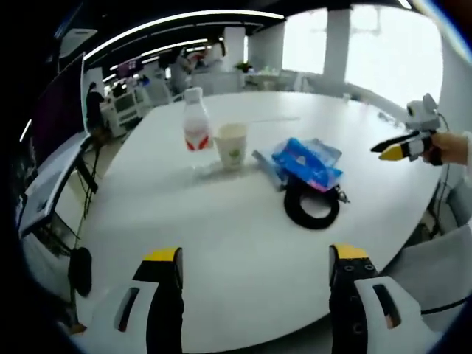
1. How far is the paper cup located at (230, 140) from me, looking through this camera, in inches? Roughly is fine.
Approximately 11 in.
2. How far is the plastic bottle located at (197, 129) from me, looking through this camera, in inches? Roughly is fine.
Approximately 10 in.
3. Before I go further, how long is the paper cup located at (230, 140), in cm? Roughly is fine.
10 cm end to end.
